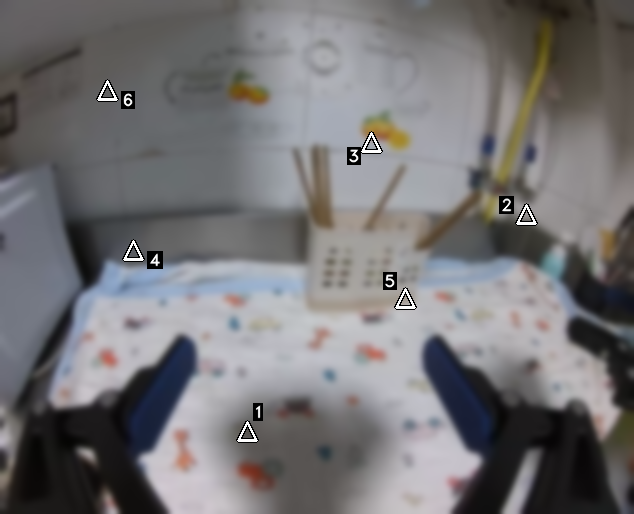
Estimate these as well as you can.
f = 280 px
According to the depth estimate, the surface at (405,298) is 47 cm from the camera.
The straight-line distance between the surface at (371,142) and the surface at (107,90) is 48 cm.
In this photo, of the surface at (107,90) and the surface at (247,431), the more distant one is the surface at (107,90).
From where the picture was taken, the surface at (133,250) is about 44 cm away.
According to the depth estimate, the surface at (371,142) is 47 cm from the camera.
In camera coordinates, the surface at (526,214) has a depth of 63 cm.
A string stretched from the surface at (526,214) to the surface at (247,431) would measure 83 cm.
